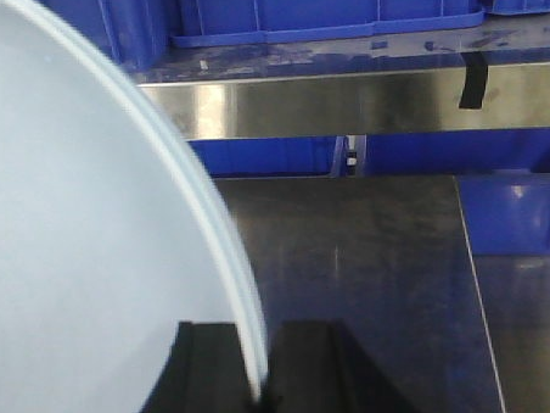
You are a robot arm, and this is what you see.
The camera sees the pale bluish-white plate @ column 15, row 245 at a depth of 14.9 cm.
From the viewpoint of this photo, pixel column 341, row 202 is 53.7 cm away.
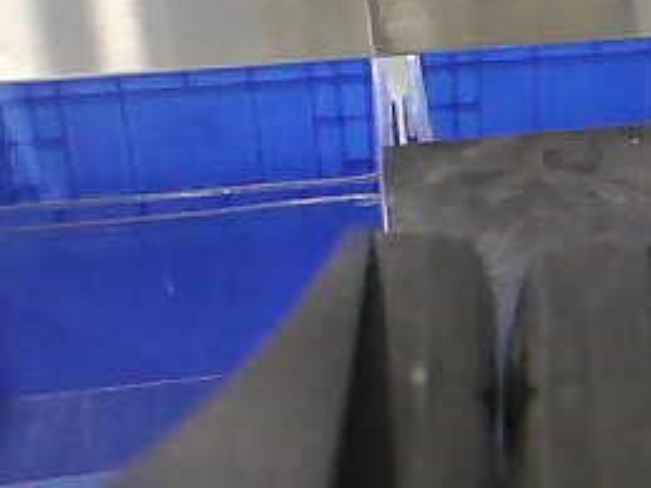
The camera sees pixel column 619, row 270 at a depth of 10.7 cm.
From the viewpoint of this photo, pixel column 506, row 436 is 9.6 cm away.
